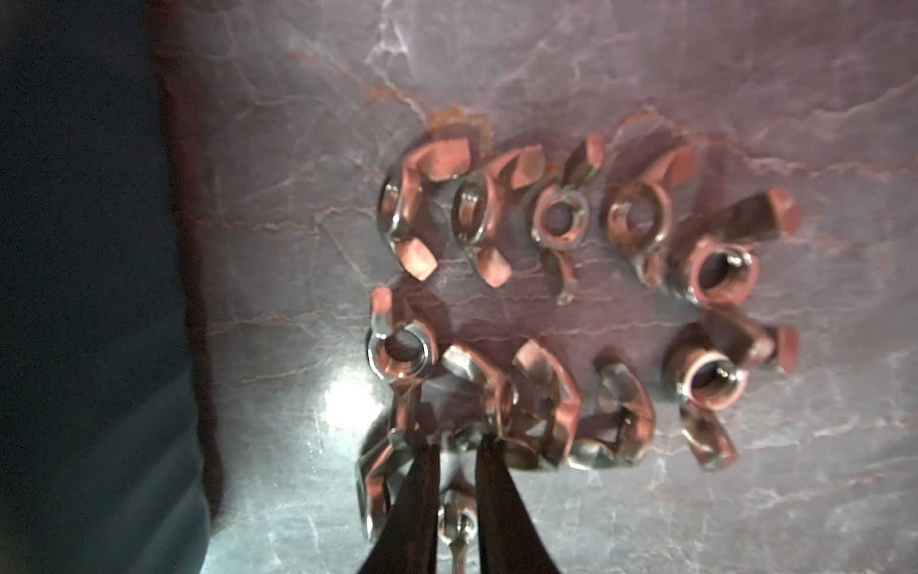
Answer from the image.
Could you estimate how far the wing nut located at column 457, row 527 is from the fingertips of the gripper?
0.026 metres
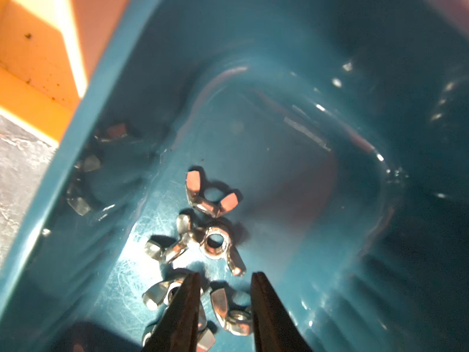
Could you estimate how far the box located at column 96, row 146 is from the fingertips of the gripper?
0.078 metres
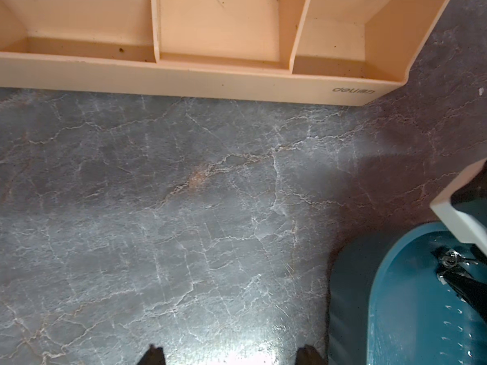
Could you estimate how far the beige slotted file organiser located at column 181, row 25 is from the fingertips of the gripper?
0.173 metres
